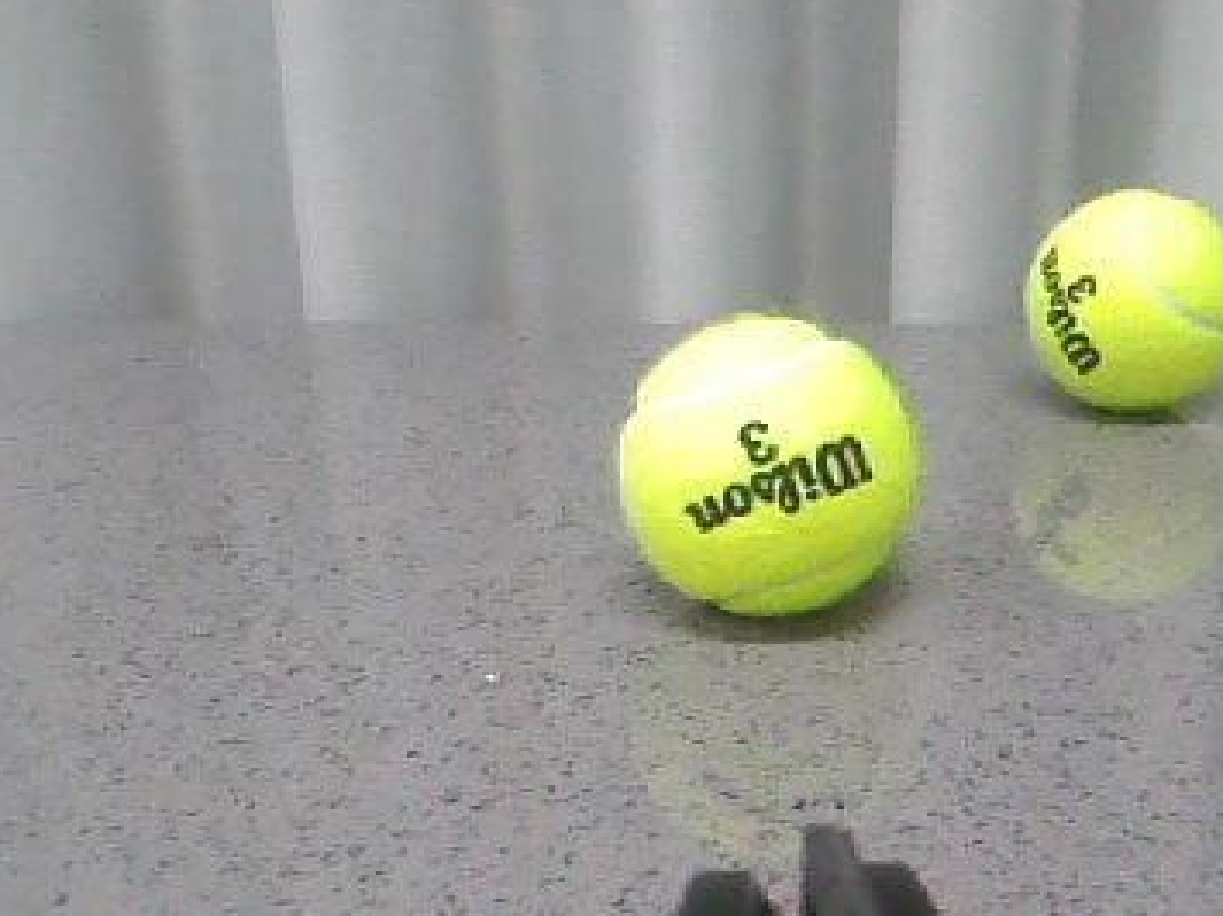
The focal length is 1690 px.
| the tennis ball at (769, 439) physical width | 6.3 cm |
